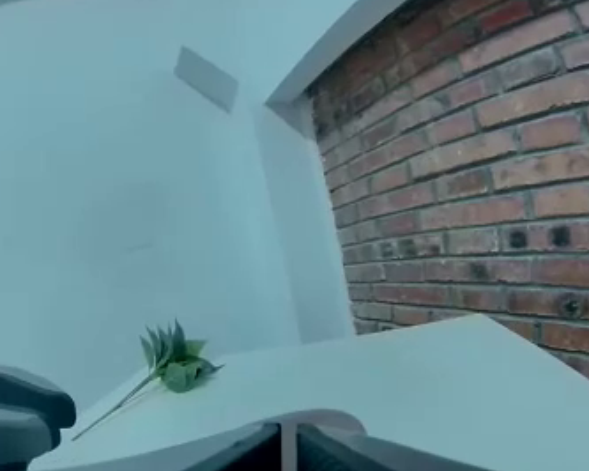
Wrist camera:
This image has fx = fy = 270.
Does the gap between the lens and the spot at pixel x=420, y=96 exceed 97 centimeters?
no

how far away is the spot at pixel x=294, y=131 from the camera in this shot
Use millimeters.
It's about 853 millimeters away.

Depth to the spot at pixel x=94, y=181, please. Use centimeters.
It's about 67.2 centimeters away.

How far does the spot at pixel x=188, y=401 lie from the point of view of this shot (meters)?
That's 0.365 meters.

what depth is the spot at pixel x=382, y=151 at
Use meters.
Roughly 0.666 meters from the viewpoint.

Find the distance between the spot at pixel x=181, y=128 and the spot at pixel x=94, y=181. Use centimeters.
I'd say 31.5 centimeters.

